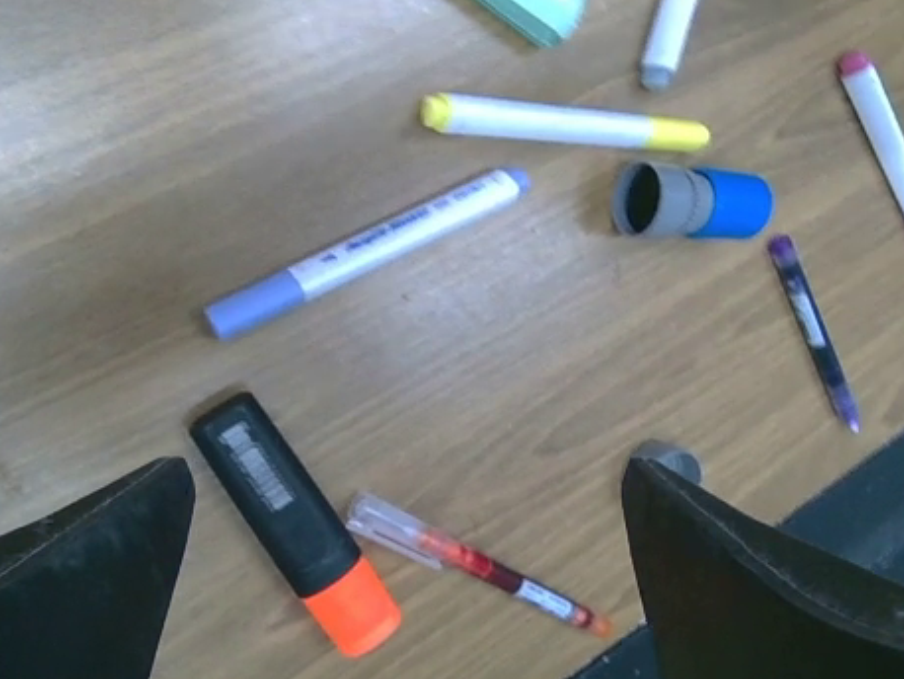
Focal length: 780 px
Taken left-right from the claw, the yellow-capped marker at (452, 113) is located 0.5 in right.
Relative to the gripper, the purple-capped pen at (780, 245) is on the right.
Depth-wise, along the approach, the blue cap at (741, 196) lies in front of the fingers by 6.6 in.
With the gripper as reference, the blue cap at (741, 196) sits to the right.
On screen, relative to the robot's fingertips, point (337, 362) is higher.
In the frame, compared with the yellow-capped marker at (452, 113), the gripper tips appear lower.
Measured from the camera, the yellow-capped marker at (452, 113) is 10.3 in away.
